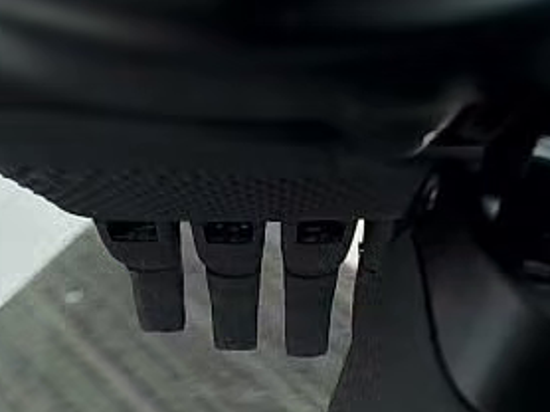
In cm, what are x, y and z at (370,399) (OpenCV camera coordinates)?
(1.1, 2.3, 6.7)

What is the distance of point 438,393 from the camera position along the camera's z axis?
5.9cm

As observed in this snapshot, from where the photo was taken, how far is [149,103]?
0.198 feet

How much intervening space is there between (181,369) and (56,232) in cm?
22.0

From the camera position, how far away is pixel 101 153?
6.7cm

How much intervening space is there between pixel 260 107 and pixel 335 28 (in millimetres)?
10

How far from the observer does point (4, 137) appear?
0.066 m

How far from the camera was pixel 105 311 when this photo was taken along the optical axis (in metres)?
0.598

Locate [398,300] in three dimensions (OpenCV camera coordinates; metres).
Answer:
(0.014, 0.010, 0.065)

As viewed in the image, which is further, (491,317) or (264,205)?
(264,205)

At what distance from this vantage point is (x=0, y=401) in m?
0.571

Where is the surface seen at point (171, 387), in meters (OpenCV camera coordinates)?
(-0.101, 0.175, 0.559)

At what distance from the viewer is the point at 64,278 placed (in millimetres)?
619

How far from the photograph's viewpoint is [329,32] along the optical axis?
0.179 feet

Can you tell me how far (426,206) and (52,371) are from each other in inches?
23.20

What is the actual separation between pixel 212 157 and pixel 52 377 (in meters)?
0.578

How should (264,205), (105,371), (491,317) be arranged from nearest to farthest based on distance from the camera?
(491,317)
(264,205)
(105,371)

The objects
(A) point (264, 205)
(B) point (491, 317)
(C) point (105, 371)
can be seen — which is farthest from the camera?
(C) point (105, 371)

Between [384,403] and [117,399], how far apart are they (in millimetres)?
547

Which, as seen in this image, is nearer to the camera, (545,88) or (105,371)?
(545,88)

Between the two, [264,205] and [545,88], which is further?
[264,205]

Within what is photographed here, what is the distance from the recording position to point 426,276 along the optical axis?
0.062 metres
